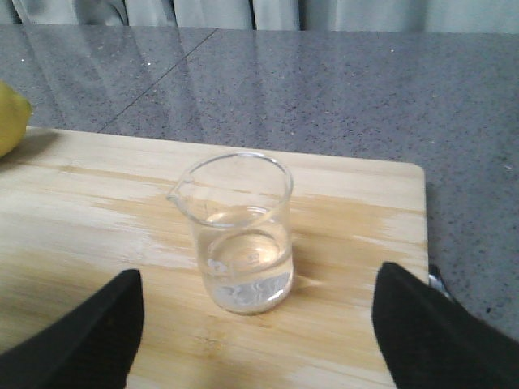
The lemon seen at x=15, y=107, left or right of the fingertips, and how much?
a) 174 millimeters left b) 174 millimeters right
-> a
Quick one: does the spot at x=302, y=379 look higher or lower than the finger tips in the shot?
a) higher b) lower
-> b
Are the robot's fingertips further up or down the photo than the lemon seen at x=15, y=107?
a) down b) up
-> a
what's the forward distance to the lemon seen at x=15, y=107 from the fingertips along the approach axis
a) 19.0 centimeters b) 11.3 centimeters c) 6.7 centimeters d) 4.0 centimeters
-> a
